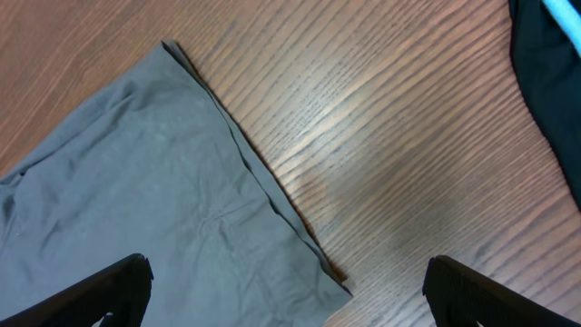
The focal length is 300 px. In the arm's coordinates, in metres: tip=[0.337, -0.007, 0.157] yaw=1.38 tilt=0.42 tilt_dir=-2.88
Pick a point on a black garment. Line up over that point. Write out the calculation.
Black garment: pixel (543, 54)
Going straight down, the gripper lands at: (325, 191)
Gap right in the image ≈ 0.158 m
Gap up in the image ≈ 0.107 m
Image right, in the arm's axes = (cos(yaw), sin(yaw)) = (cos(1.38), sin(1.38)) = (0.190, 0.982)
Image up, in the arm's axes = (-sin(yaw), cos(yaw)) = (-0.982, 0.190)
Move = gap right × image right + gap up × image up = 0.158 × (0.190, 0.982) + 0.107 × (-0.982, 0.190) = (-0.075, 0.175) m
Target = tip + move = (0.337, -0.007) + (-0.075, 0.175) = (0.262, 0.168) m
Distance to move = √((-0.075)² + 0.175²) = 0.190 m
Lined up before moving (within 0.02 m)? 0.190 ≥ 0.02, so no
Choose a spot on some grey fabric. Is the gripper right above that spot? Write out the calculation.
Grey fabric: pixel (143, 181)
Going straight down, the gripper lands at: (325, 191)
Gap right in the image ≈ -0.183 m
Gap up in the image ≈ 0.003 m
Image right, in the arm's axes = (cos(yaw), sin(yaw)) = (cos(1.38), sin(1.38)) = (0.190, 0.982)
Image up, in the arm's axes = (-sin(yaw), cos(yaw)) = (-0.982, 0.190)
Move = gap right × image right + gap up × image up = -0.183 × (0.190, 0.982) + 0.003 × (-0.982, 0.190) = (-0.038, -0.179) m
Target = tip + move = (0.337, -0.007) + (-0.038, -0.179) = (0.299, -0.186) m
Distance to move = √((-0.038)² + (-0.179)²) = 0.183 m
Lined up (within 0.02 m)? 0.183 ≥ 0.02, so no
